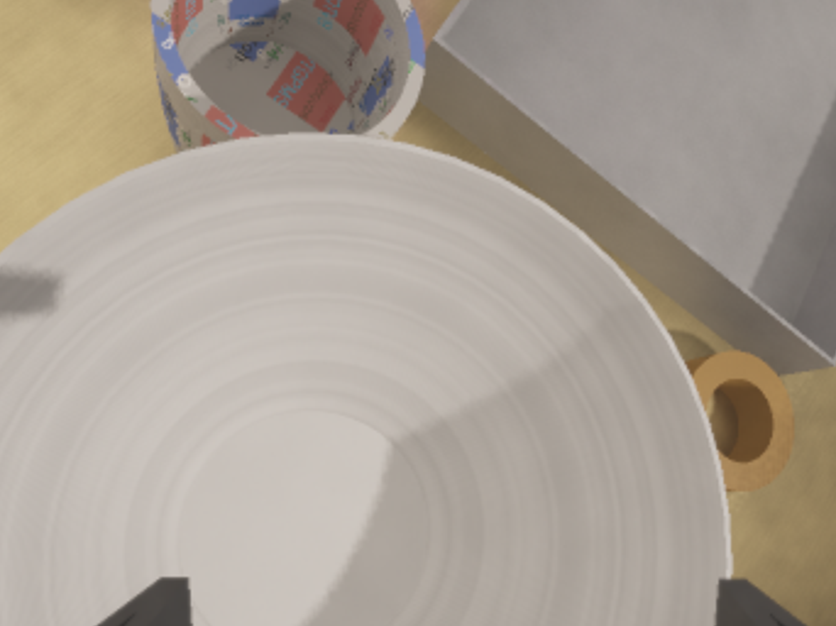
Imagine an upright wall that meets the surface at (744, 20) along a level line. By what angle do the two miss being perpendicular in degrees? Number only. 0
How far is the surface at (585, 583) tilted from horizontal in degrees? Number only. 54
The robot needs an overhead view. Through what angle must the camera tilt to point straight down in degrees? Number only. 22
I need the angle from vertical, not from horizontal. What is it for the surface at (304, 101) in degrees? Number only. 90
